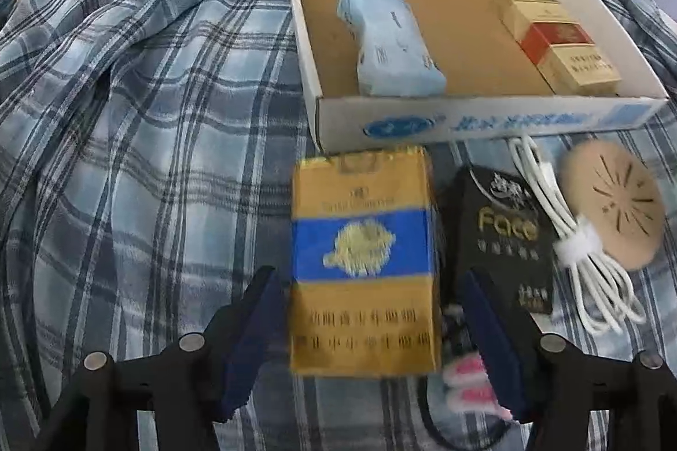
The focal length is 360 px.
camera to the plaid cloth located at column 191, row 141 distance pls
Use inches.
~6 inches

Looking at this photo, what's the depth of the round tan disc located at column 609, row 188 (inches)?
~6 inches

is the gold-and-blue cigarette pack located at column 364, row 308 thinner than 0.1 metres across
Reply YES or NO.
YES

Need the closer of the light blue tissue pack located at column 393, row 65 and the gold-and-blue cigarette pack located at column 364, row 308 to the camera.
the gold-and-blue cigarette pack

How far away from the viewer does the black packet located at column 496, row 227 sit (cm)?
~14 centimetres

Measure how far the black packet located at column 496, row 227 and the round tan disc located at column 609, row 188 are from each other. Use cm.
~9 centimetres

